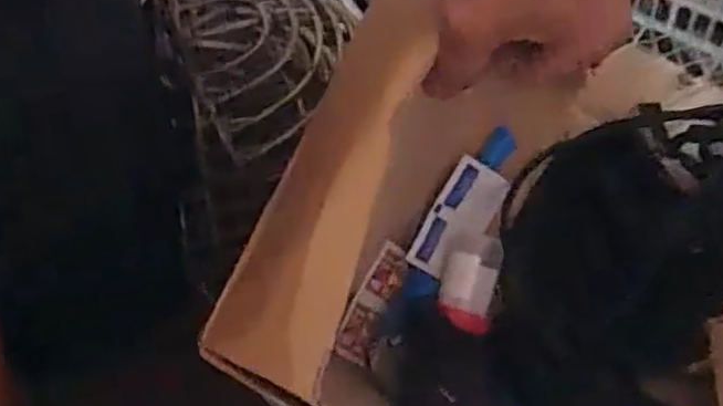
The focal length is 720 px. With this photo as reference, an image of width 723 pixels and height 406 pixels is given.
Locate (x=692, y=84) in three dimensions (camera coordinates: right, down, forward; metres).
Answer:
(0.250, -0.089, 0.548)

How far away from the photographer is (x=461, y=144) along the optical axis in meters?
0.537

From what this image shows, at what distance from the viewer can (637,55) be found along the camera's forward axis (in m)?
0.542

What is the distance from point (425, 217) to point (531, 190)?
80 mm

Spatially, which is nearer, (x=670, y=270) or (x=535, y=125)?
(x=670, y=270)

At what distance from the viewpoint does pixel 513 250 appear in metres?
0.525

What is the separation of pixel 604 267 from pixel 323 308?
0.254 meters

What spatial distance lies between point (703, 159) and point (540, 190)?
0.366 feet

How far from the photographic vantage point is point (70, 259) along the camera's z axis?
51.6 cm

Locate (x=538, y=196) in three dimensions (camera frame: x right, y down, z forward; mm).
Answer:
(130, -5, 532)

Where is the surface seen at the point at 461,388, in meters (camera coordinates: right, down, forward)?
(0.069, 0.129, 0.502)

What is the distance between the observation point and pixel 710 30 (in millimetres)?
571

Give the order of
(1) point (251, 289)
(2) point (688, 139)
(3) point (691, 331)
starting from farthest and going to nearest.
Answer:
(2) point (688, 139) → (3) point (691, 331) → (1) point (251, 289)

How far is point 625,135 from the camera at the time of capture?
0.521m

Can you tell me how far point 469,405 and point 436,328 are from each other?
0.057m

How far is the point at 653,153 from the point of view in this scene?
1.682 ft

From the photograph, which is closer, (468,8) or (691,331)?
(468,8)

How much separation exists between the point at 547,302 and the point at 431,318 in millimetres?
82

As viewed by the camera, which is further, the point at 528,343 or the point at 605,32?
the point at 528,343

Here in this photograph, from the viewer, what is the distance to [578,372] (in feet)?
1.591

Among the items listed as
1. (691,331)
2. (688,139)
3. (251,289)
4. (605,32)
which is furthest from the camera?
(688,139)

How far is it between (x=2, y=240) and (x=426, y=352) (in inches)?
11.91

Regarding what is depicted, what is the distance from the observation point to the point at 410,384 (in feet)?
1.671
